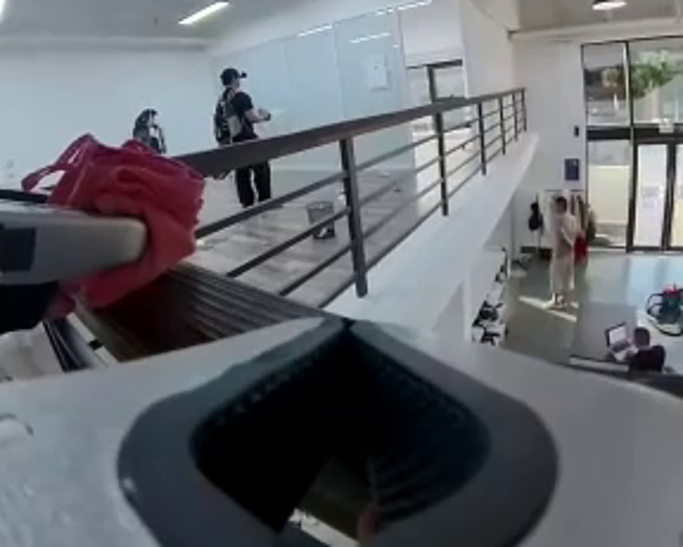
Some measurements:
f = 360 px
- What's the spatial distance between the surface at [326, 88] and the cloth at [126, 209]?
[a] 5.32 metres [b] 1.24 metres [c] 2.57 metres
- [a]
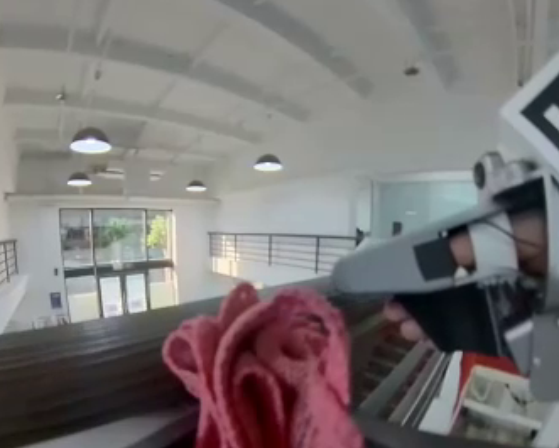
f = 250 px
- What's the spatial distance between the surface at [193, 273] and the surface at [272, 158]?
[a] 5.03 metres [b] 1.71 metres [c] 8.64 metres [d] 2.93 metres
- [a]
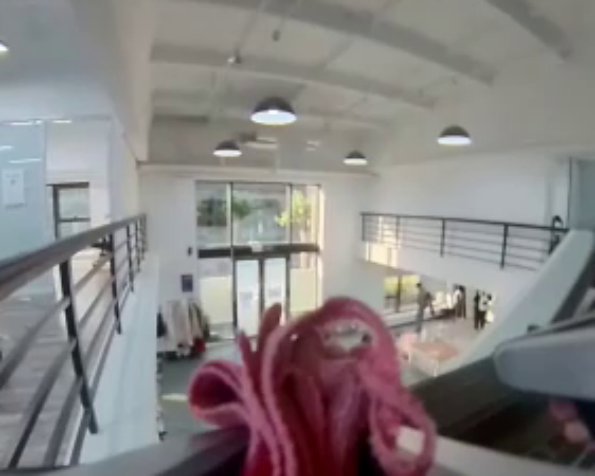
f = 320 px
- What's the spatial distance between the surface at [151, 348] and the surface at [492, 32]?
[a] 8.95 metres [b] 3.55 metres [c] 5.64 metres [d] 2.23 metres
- [c]
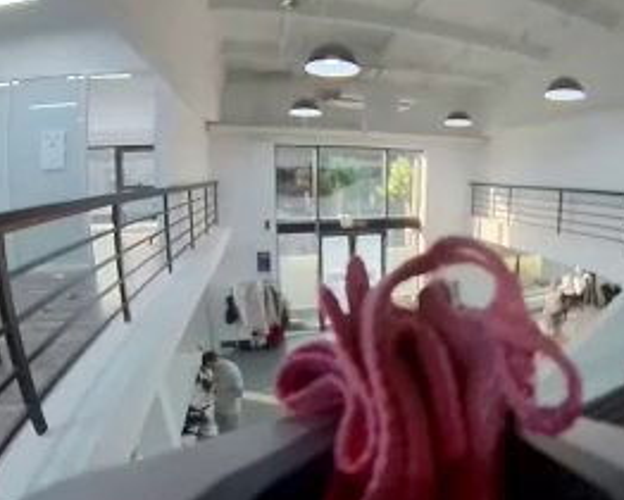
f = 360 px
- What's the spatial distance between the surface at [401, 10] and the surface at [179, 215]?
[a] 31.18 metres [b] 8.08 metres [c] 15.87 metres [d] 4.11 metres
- [d]
